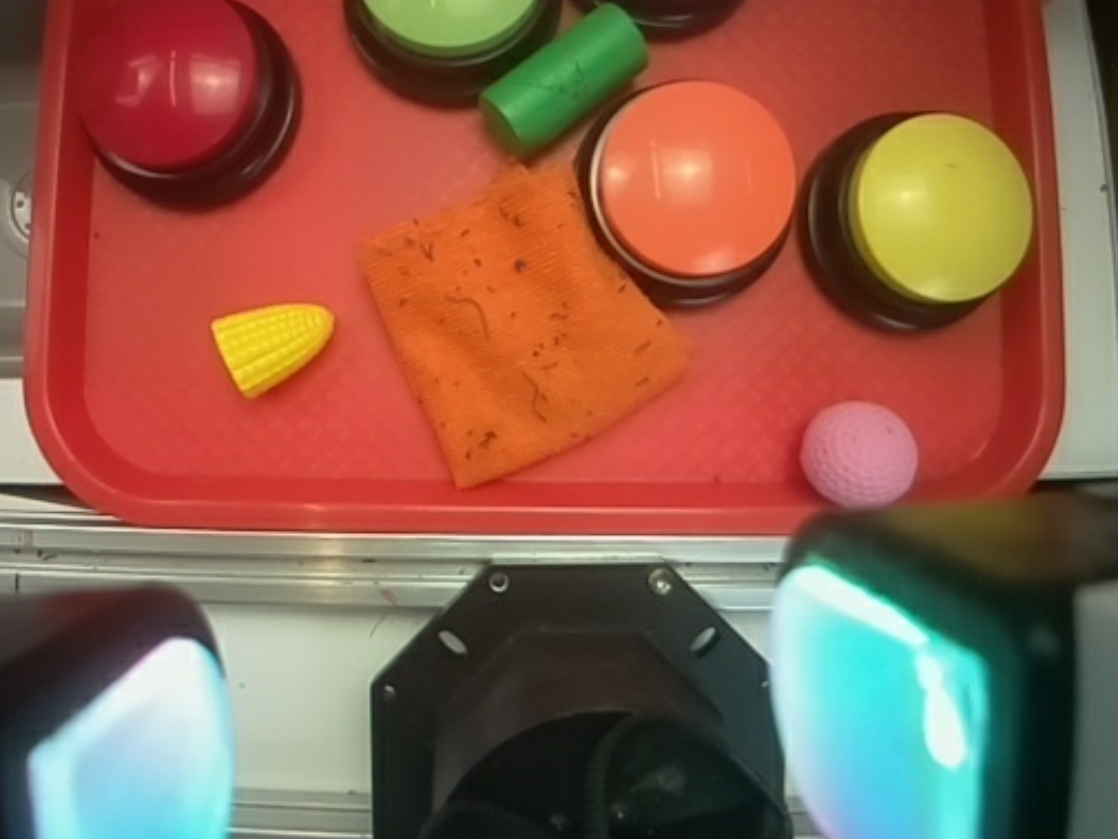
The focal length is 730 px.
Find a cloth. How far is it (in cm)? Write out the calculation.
Location: (516, 319)
Edges: (464, 202), (585, 441)
Size in pixels = √((585 - 464)² + (441 - 202)²) = 268 px
True size ≈ 9.9 cm
Distance from the camera = focal length · true size / size in pixels = 730 · 9.9 / 268 = 27.0 cm
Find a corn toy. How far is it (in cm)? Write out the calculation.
Location: (275, 346)
Edges: (224, 365), (328, 312)
Size in pixels = √((328 - 224)² + (365 - 312)²) = 117 px
True size ≈ 4.3 cm
Distance from the camera = focal length · true size / size in pixels = 730 · 4.3 / 117 = 26.8 cm
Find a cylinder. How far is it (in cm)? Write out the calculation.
Location: (567, 76)
Edges: (495, 133), (639, 27)
Size in pixels = √((639 - 495)² + (133 - 27)²) = 179 px
True size ≈ 6.6 cm
Distance from the camera = focal length · true size / size in pixels = 730 · 6.6 / 179 = 26.9 cm
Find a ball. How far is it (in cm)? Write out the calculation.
Location: (860, 454)
Edges: (800, 454), (917, 454)
Size in pixels = 917 - 800 = 117 px
True size ≈ 4.1 cm
Distance from the camera = focal length · true size / size in pixels = 730 · 4.1 / 117 = 25.6 cm
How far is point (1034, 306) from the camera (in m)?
0.287
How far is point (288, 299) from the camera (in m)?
0.287
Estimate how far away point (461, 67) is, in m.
0.274
